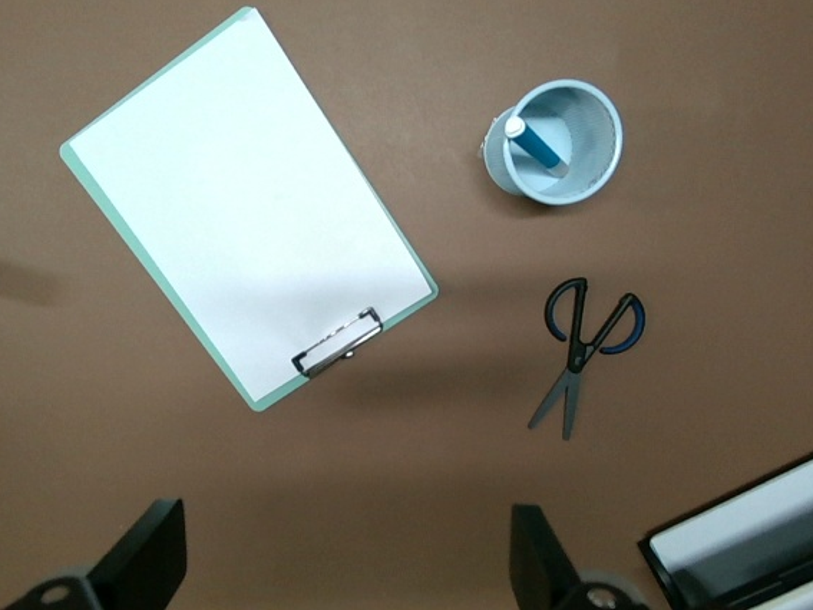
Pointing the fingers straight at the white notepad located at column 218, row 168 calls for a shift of 143 mm to the left and 154 mm up.
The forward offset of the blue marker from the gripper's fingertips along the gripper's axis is 252 mm.
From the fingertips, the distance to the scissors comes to 428 mm.
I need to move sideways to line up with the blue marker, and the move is 106 mm to the right.
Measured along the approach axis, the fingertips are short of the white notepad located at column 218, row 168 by 368 mm.
